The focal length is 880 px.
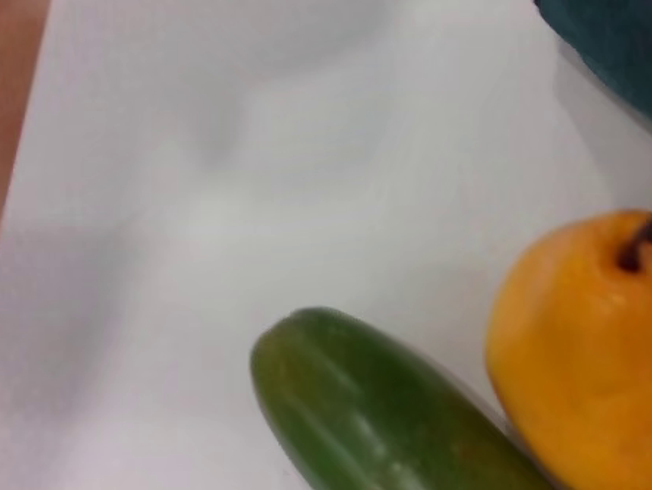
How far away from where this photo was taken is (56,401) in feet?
0.94

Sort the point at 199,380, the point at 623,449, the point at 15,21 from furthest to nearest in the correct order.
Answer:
the point at 15,21 > the point at 199,380 > the point at 623,449

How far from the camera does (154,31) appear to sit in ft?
1.09

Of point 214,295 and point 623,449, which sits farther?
point 214,295

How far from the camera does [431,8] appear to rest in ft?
1.03

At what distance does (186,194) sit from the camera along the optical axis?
307 mm

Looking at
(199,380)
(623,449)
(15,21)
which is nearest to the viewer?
(623,449)

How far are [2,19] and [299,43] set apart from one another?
4.104 feet

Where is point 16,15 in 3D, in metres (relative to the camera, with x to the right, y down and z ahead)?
(-0.478, -0.355, 1.433)

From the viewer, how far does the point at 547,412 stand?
0.22 m

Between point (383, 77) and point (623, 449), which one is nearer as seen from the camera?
point (623, 449)

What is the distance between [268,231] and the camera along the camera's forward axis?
0.30 meters

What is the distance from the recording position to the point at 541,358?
21.5cm

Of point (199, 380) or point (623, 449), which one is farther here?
point (199, 380)

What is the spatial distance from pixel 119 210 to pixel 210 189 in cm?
3.2

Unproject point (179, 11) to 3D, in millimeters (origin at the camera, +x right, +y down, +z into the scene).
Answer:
(-53, -85, 333)

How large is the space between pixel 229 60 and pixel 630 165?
14.4 centimetres

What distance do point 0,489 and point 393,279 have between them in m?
0.14

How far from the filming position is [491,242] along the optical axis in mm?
280

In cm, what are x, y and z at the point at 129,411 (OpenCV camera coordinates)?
(-6.1, 5.2, 28.1)

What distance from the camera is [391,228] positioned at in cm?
28.9

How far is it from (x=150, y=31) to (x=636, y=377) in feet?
0.71

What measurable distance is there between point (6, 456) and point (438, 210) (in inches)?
6.17
